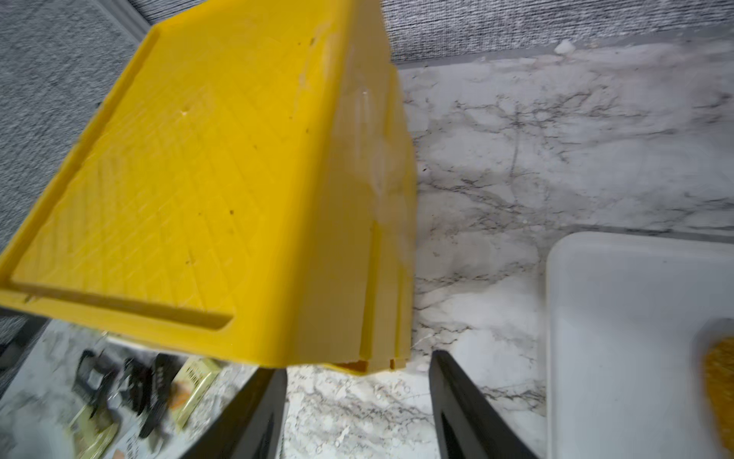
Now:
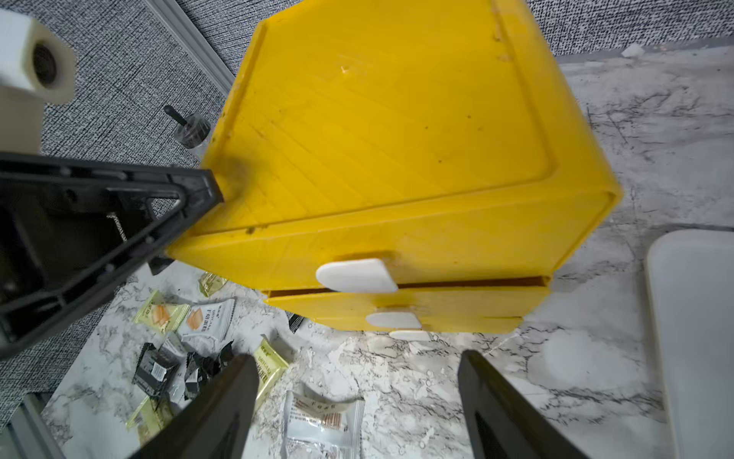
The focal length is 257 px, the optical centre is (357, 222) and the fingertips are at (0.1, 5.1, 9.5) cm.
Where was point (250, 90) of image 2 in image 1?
[117, 112]
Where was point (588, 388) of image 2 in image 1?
[486, 386]
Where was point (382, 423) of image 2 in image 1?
[303, 423]
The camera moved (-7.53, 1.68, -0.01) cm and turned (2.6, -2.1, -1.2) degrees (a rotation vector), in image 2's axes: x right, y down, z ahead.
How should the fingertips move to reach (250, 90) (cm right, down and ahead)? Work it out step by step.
Same point in image 1: (117, 112)
Lens distortion: small
Corrected for the turn = (117, 112) rotated by (-2.6, 2.1, 1.2) degrees = (140, 124)
Parallax in x = 140 - 250 = -110 px
Pixels from centre = 140 - 357 = -217 px
Depth = (focal length * move right - pixels from centre * move ahead) / parallax = (257 * (-7.53) - (-217) * (-0.01)) / (-110) = (-1935.21 - 2.17) / (-110) = -1937.38 / (-110) = 17.6 cm
Right of the camera ≈ -7.3 cm
Down from the camera ≈ -8.4 cm
From the fingertips = (right, down, depth) - fingertips = (-7.3, -8.4, 17.6) - (0.1, 5.1, 9.5) = (-7.4, -13.5, 8.1) cm
Between the fingers? no
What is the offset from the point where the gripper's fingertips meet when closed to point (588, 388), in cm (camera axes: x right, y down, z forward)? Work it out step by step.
Same point in image 1: (486, 386)
Lens distortion: small
Corrected for the turn = (486, 386) rotated by (-2.6, 2.1, 1.2) degrees = (499, 409)
Parallax in x = 499 - 588 = -89 px
Pixels from centre = 499 - 357 = 142 px
Depth = (focal length * move right - pixels from centre * move ahead) / parallax = (257 * (-7.53) - 142 * (-0.01)) / (-89) = (-1935.21 - (-1.42)) / (-89) = -1933.79 / (-89) = 21.7 cm
Right of the camera ≈ 19.5 cm
Down from the camera ≈ 13.1 cm
From the fingertips = (right, down, depth) - fingertips = (19.5, 13.1, 21.7) - (0.1, 5.1, 9.5) = (19.4, 8.0, 12.2) cm
Between the fingers? no
